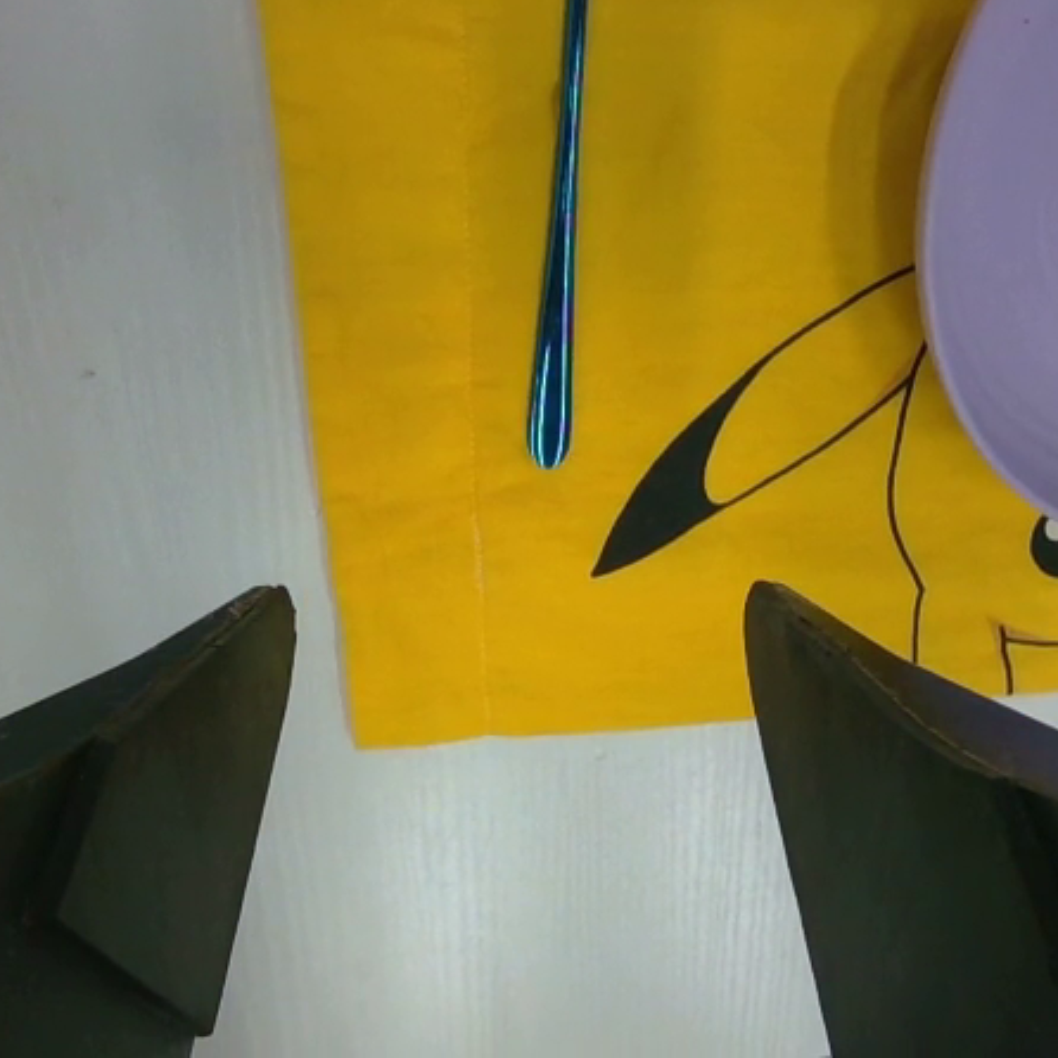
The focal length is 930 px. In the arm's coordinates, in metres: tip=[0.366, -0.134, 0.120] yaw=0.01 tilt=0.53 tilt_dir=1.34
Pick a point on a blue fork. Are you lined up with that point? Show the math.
Blue fork: at (558, 292)
Spot straight below the gripper: (468, 428)
Offset right in the image ≈ 0.023 m
Offset up in the image ≈ 0.035 m
Image right, in the arm's axes = (cos(yaw), sin(yaw)) = (cos(0.01), sin(0.01)) = (1.000, 0.010)
Image up, in the arm's axes = (-sin(yaw), cos(yaw)) = (-0.010, 1.000)
Move = offset right × image right + offset up × image up = 0.023 × (1.000, 0.010) + 0.035 × (-0.010, 1.000) = (0.023, 0.035) m
New position = tip + move = (0.366, -0.134) + (0.023, 0.035) = (0.389, -0.099) m
Length of the move = √(0.023² + 0.035²) = 0.042 m
Lined up (within 0.02 m)? 0.042 ≥ 0.02, so no
